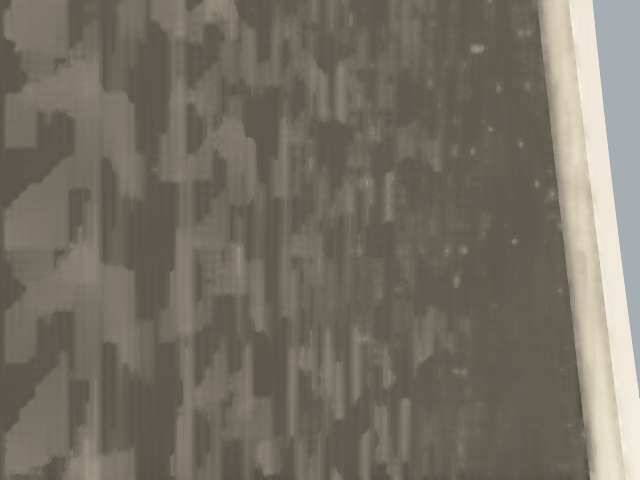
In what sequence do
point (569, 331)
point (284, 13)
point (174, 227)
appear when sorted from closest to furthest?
1. point (174, 227)
2. point (284, 13)
3. point (569, 331)

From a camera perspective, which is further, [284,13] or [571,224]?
[571,224]

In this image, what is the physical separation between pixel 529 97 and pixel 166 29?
1.222 metres

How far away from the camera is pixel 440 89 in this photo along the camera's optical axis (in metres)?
0.396

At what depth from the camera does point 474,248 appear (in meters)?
0.445

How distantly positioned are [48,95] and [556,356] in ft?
4.007

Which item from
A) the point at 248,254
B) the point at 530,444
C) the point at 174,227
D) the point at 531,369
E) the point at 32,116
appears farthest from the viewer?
the point at 531,369

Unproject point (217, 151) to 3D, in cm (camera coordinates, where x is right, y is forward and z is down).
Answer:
(-4.2, 14.9, -3.6)

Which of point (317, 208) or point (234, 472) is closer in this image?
point (234, 472)

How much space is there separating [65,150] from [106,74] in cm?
3.0

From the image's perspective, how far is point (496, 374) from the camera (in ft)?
1.547

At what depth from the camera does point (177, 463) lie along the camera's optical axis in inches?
4.85

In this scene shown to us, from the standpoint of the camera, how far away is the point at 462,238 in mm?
409

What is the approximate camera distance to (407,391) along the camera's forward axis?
0.265 metres

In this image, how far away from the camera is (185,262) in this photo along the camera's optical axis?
0.435ft

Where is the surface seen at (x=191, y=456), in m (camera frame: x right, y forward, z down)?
(-0.045, 0.127, 0.075)

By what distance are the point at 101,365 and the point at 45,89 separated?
81mm

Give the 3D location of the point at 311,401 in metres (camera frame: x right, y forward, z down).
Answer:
(-0.004, 0.180, 0.080)

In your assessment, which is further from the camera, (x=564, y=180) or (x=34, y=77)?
(x=564, y=180)

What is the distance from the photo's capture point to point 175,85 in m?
0.136

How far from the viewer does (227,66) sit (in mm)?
157

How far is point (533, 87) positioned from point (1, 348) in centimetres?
147.2

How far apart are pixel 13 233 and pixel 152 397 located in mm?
63
